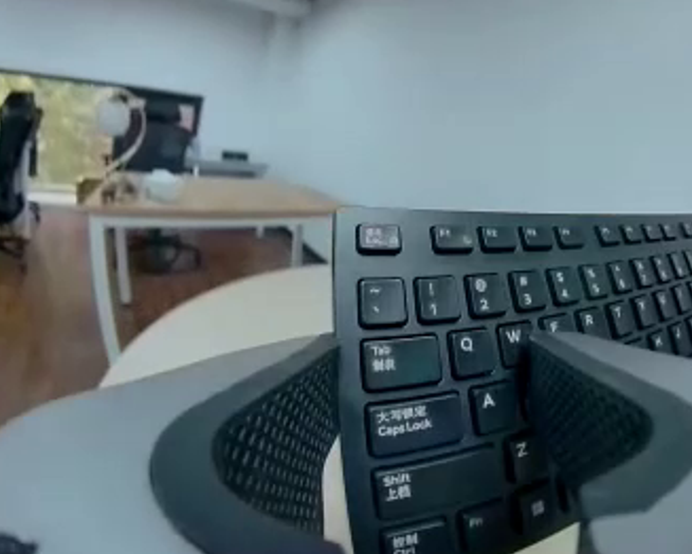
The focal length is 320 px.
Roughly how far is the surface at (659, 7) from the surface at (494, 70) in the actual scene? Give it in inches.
32.1 in

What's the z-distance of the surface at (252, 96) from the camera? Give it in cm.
409.2 cm

